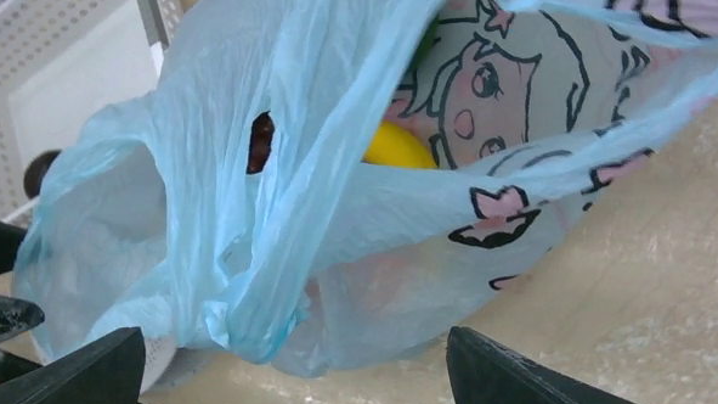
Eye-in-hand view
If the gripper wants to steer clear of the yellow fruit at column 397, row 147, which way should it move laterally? left
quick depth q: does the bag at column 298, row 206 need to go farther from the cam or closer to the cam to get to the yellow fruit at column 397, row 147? farther
